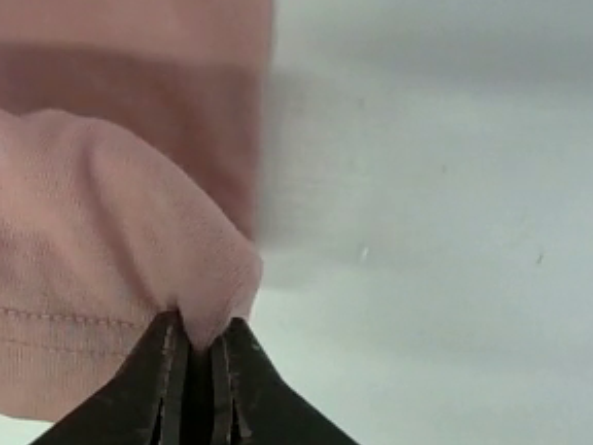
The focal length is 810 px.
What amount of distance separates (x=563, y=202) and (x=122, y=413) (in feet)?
0.62

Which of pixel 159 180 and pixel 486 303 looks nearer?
pixel 159 180

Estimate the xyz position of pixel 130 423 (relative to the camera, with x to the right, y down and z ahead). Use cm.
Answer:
(-1.9, 2.3, 9.1)

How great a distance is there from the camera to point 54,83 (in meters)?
0.23

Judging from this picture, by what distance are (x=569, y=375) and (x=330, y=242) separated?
93 mm

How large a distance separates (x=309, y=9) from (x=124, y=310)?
0.378 feet

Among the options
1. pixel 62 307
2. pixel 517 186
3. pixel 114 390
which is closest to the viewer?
pixel 114 390

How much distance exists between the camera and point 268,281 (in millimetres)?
266

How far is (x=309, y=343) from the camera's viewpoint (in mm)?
276

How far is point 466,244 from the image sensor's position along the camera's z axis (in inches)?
10.21

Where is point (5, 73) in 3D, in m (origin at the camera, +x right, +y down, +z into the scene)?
(-0.085, -0.044, 0.229)

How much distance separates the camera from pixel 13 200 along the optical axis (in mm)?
146

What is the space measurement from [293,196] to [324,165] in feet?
0.04

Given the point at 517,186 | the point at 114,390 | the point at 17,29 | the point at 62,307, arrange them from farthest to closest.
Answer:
the point at 517,186, the point at 17,29, the point at 62,307, the point at 114,390

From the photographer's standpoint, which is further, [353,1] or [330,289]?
[330,289]

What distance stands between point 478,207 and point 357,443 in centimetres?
17.6

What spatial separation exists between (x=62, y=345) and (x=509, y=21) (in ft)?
0.50

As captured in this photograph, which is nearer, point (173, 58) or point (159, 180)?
point (159, 180)

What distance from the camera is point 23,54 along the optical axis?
0.745ft

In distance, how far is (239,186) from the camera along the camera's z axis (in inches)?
9.70

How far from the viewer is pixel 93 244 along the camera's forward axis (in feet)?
0.48

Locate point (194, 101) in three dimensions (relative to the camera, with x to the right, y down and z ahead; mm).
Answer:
(-30, -35, 234)

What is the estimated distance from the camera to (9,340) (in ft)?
0.48
